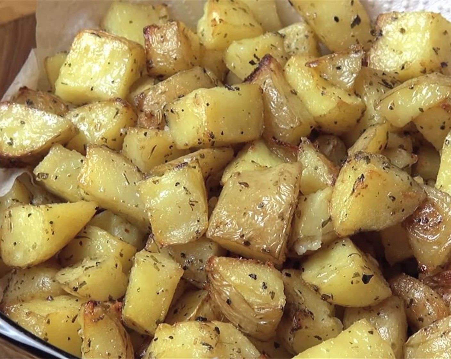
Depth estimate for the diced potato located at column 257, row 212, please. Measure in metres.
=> approximately 0.284m
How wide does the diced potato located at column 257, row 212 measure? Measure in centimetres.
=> approximately 2.4cm
